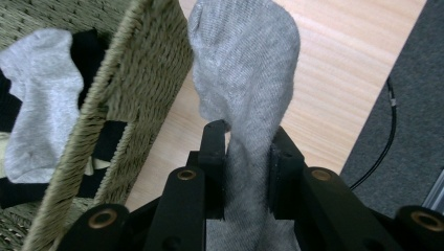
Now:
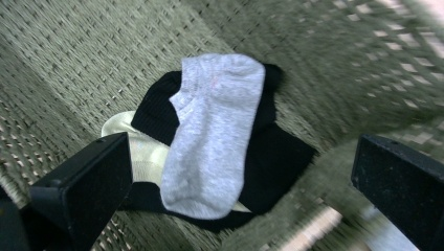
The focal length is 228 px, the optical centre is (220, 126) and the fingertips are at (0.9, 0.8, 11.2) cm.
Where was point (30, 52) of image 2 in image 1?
out of view
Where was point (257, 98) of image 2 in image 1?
[69, 60]
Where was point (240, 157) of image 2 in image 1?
[76, 116]
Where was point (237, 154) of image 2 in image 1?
[73, 115]
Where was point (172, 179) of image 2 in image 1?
[11, 155]
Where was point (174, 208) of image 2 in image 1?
[21, 180]
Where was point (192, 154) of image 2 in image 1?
[31, 129]
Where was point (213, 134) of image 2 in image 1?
[53, 107]
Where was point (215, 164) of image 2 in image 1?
[59, 132]
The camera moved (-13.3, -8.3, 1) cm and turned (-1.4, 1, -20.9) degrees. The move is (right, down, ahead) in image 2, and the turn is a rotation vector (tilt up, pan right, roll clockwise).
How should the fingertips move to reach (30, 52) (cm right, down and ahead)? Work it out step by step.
Match in image 1: out of view, so can't triangulate
Depth ≈ 23.8 cm
Right of the camera ≈ -20.1 cm
Down from the camera ≈ -7.8 cm
Offset = (right, down, depth) - fingertips = (-20.1, -7.8, 23.8) - (0.9, 0.8, 11.2) = (-21.0, -8.6, 12.6) cm
Would closing now pinch that exact spot? no
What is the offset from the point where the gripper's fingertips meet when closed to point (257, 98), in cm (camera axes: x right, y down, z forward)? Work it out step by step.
Match in image 1: (69, 60)
Lens distortion: small
Without the rotation = (69, 60) rotated by (1.4, -1, 20.9) degrees = (97, 2)
Shift in x = 97 - 257 = -160 px
Pixels from centre = 97 - 220 = -123 px
Depth = (focal length · move right - pixels from centre · move ahead) / shift = (228 · (-13.3) - (-123) · 1) / (-160) = (-3032.4 - (-123)) / (-160) = -2909.4 / (-160) = 18.2 cm
Right of the camera = (x - centre x) · depth / focal length = (257 - 220) · 18.2 / 228 = 3.0 cm
Down from the camera = (y - centre y) · depth / focal length = (98 - 126) · 18.2 / 228 = -2.2 cm
Offset = (right, down, depth) - fingertips = (3.0, -2.2, 18.2) - (0.9, 0.8, 11.2) = (2.1, -3.0, 7.0) cm
Would closing now pinch that exact spot? no
